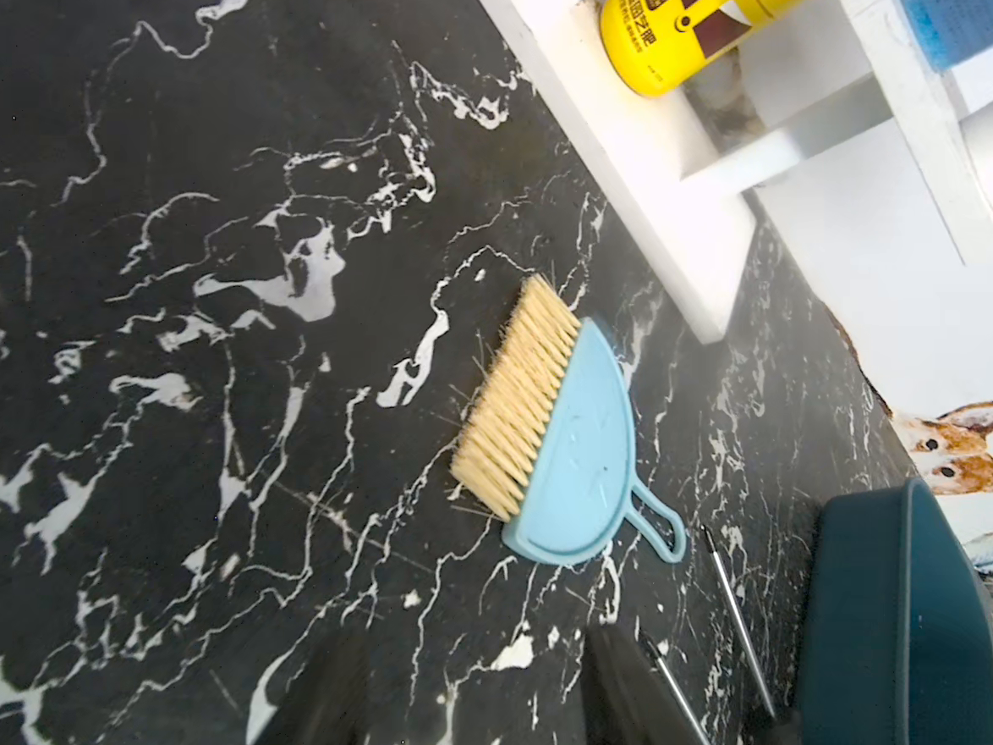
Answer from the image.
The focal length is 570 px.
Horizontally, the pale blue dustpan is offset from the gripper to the right.
